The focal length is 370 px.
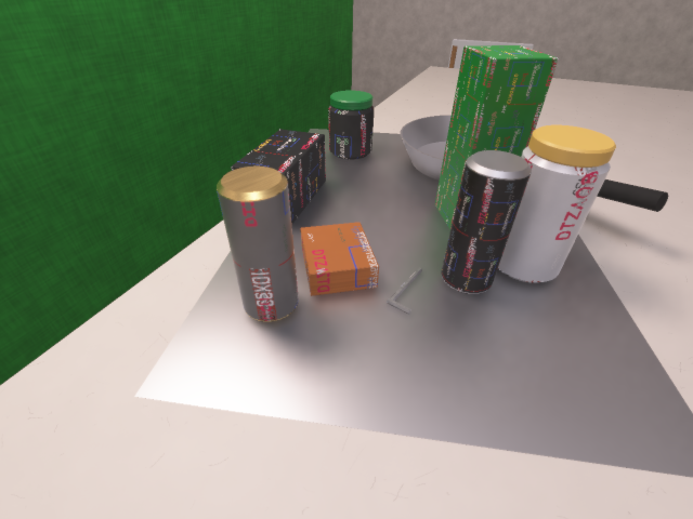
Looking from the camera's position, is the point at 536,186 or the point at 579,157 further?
the point at 536,186

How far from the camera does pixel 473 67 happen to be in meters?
0.377

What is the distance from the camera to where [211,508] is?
0.223 m

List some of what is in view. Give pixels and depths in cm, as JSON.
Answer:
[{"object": "can", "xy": [483, 218], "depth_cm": 31.7}, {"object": "jar", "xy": [351, 123], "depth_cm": 59.7}]

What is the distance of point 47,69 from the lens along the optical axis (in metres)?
0.518

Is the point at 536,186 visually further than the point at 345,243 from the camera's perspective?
No

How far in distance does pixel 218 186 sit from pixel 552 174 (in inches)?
10.91

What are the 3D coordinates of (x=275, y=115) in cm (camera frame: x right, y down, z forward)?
(-20.3, -41.3, 104.5)

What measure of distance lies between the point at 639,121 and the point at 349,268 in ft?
2.866

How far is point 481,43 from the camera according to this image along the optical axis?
1.996 m

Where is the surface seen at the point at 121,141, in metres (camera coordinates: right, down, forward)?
(-0.397, -0.209, 0.646)

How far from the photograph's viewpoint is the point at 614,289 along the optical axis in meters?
0.384

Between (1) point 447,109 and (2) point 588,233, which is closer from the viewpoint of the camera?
(2) point 588,233

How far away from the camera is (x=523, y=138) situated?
39.1 centimetres

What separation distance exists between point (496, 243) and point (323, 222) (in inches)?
8.84

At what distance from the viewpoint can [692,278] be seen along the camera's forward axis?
0.399 meters

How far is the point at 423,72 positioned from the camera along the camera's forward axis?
1.205 m

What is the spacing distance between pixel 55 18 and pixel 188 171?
0.332 m
